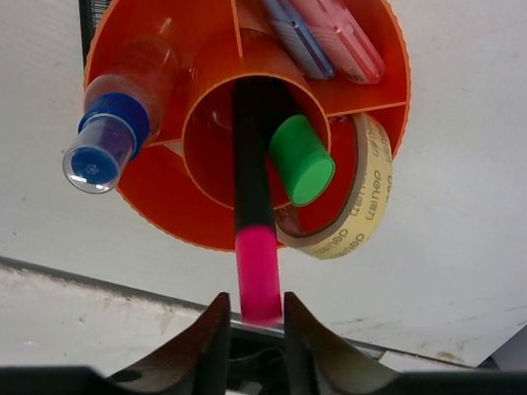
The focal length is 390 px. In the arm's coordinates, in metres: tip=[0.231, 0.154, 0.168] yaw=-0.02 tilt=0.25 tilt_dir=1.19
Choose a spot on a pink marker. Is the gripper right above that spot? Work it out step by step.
Pink marker: pixel (343, 37)
Going straight down, the gripper lands at: (238, 129)
Gap right in the image ≈ 0.045 m
Gap up in the image ≈ 0.073 m
Image right, in the arm's axes = (cos(yaw), sin(yaw)) = (cos(-0.02), sin(-0.02)) = (1.000, -0.020)
Image up, in the arm's axes = (-sin(yaw), cos(yaw)) = (0.020, 1.000)
Move = gap right × image right + gap up × image up = 0.045 × (1.000, -0.020) + 0.073 × (0.020, 1.000) = (0.046, 0.072) m
Target = tip + move = (0.231, 0.154) + (0.046, 0.072) = (0.277, 0.226) m
Distance to move = √(0.046² + 0.072²) = 0.085 m
Lined up (within 0.02 m)? 0.085 ≥ 0.02, so no
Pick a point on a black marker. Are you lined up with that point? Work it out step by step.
Black marker: pixel (259, 274)
Going straight down, the gripper lands at: (238, 129)
Gap right in the image ≈ 0.001 m
Gap up in the image ≈ 0.013 m (measured parallel to the ground, though from here the point appears below the landing spot)
Image right, in the arm's axes = (cos(yaw), sin(yaw)) = (cos(-0.02), sin(-0.02)) = (1.000, -0.020)
Image up, in the arm's axes = (-sin(yaw), cos(yaw)) = (0.020, 1.000)
Move = gap right × image right + gap up × image up = 0.001 × (1.000, -0.020) + 0.013 × (0.020, 1.000) = (0.001, 0.013) m
Target = tip + move = (0.231, 0.154) + (0.001, 0.013) = (0.232, 0.167) m
Distance to move = √(0.001² + 0.013²) = 0.013 m
Lined up (within 0.02 m)? 0.013 < 0.02, so yes
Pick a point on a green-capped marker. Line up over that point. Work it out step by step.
Green-capped marker: pixel (300, 158)
Going straight down, the gripper lands at: (238, 129)
Gap right in the image ≈ 0.022 m
Gap up in the image ≈ 0.032 m (measured parallel to the ground, though from here the point appears below the landing spot)
Image right, in the arm's axes = (cos(yaw), sin(yaw)) = (cos(-0.02), sin(-0.02)) = (1.000, -0.020)
Image up, in the arm's axes = (-sin(yaw), cos(yaw)) = (0.020, 1.000)
Move = gap right × image right + gap up × image up = 0.022 × (1.000, -0.020) + 0.032 × (0.020, 1.000) = (0.023, 0.032) m
Target = tip + move = (0.231, 0.154) + (0.023, 0.032) = (0.254, 0.186) m
Distance to move = √(0.023² + 0.032²) = 0.039 m
Lined up before moving (within 0.02 m)? 0.039 ≥ 0.02, so no
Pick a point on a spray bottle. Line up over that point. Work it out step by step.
Spray bottle: pixel (105, 144)
Going straight down, the gripper lands at: (238, 129)
Gap right in the image ≈ -0.046 m
Gap up in the image ≈ 0.055 m (measured parallel to the ground, though from here the point appears below the landing spot)
Image right, in the arm's axes = (cos(yaw), sin(yaw)) = (cos(-0.02), sin(-0.02)) = (1.000, -0.020)
Image up, in the arm's axes = (-sin(yaw), cos(yaw)) = (0.020, 1.000)
Move = gap right × image right + gap up × image up = -0.046 × (1.000, -0.020) + 0.055 × (0.020, 1.000) = (-0.045, 0.056) m
Target = tip + move = (0.231, 0.154) + (-0.045, 0.056) = (0.186, 0.210) m
Distance to move = √((-0.045)² + 0.056²) = 0.072 m
Lined up before moving (within 0.02 m)? 0.072 ≥ 0.02, so no
